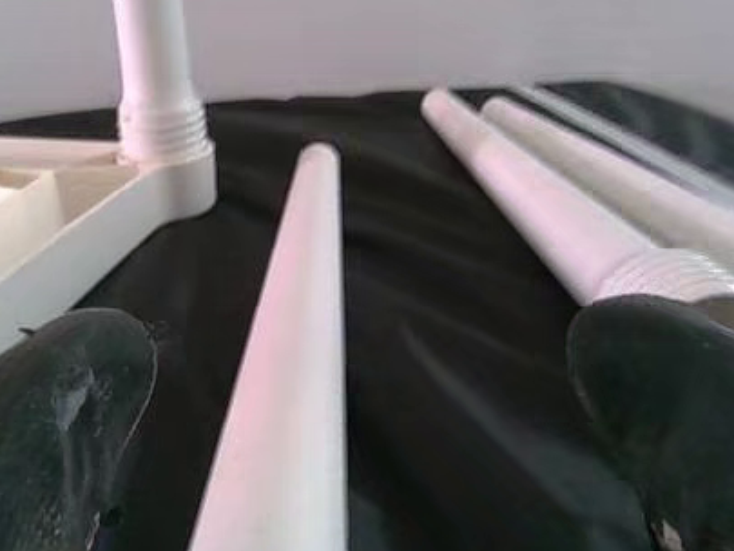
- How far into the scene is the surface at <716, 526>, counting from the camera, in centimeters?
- 7.3 centimeters.
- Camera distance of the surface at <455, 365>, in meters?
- It's roughly 0.248 meters from the lens.
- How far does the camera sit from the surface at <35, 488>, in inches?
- Roughly 2.6 inches.
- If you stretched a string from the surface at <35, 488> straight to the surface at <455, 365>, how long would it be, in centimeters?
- Around 19.3 centimeters.
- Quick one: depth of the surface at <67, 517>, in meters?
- Roughly 0.069 meters.
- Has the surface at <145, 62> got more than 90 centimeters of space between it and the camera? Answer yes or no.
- No.
